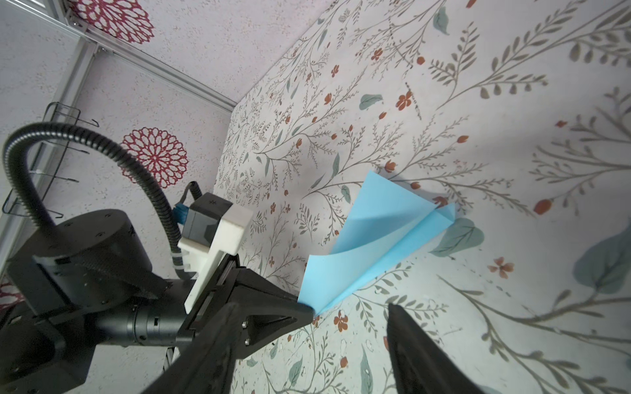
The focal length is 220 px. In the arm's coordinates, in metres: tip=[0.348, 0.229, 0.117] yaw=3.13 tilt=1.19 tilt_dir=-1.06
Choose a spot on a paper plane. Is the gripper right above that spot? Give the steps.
Paper plane: pixel (385, 238)
Going straight down, the gripper lands at: (426, 314)
Offset right in the picture ~ -0.018 m
Offset up in the picture ~ 0.052 m
Picture right, in the arm's axes = (cos(yaw), sin(yaw)) = (cos(3.13), sin(3.13)) = (-1.000, 0.012)
Picture up, in the arm's axes = (-sin(yaw), cos(yaw)) = (-0.012, -1.000)
Move = offset right * picture right + offset up * picture up = -0.018 * (-1.000, 0.012) + 0.052 * (-0.012, -1.000) = (0.017, -0.052) m
Goal = tip + move = (0.348, 0.229) + (0.017, -0.052) = (0.365, 0.177) m
Distance to move = sqrt(0.017**2 + (-0.052)**2) = 0.055 m
Lined up (within 0.02 m)? 0.055 >= 0.02, so no
